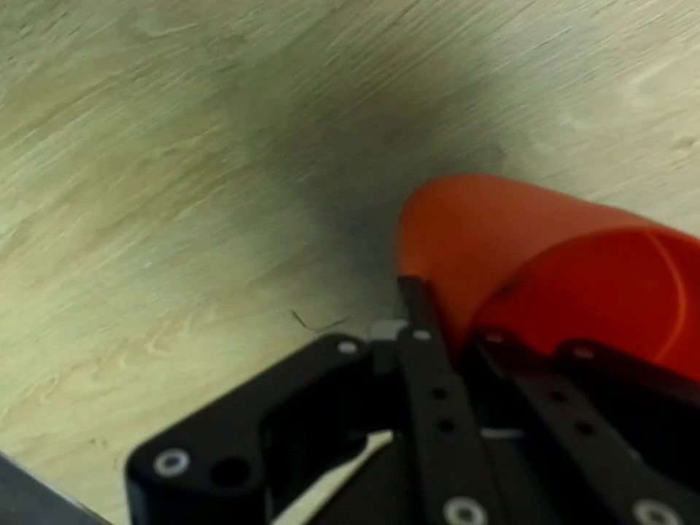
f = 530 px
Estimate how far from the lens point x=354, y=81 is. No need to be exact. Answer in a sentence.
=> Point x=354, y=81 sits about 280 mm away.
So how far away from us is point x=251, y=39 in this picture? No need to be exact. Tell me briefly.
=> Around 264 mm.
Estimate the distance that separates point x=58, y=238 and point x=35, y=350. No need to be exact. Tell me briefly.
=> Straight line: 101 mm.
